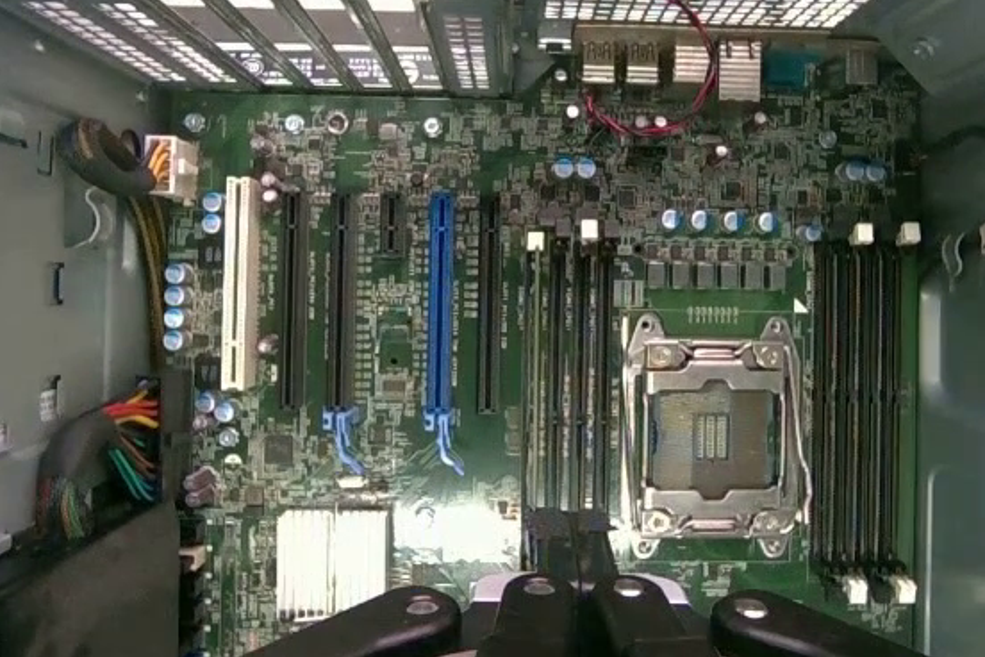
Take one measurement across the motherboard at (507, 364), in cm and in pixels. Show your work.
Actual size: about 30.8 cm
Endpoints: (194, 374), (913, 353)
Size in the image = sqrt((913 - 194)^2 + (374 - 353)^2) = 719 px
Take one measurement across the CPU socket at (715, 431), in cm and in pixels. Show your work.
Actual size: about 8.3 cm
Endpoints: (715, 340), (715, 536)
Size in the image = 536 - 340 = 196 px
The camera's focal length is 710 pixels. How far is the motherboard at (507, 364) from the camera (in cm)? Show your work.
Depth = focal length * actual size / size in the image = 710 * 30.8 / 719 = 30.4 cm
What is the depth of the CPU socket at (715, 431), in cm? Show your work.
Depth = focal length * actual size / size in the image = 710 * 8.3 / 196 = 30.1 cm
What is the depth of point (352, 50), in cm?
24.7
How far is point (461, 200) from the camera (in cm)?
30.1
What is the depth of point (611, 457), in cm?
29.9
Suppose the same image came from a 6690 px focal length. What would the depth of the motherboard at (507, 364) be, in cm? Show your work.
Depth = focal length * actual size / size in the image = 6690 * 30.8 / 719 = 286.6 cm
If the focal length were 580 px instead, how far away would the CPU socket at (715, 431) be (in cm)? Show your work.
Depth = focal length * actual size / size in the image = 580 * 8.3 / 196 = 24.6 cm
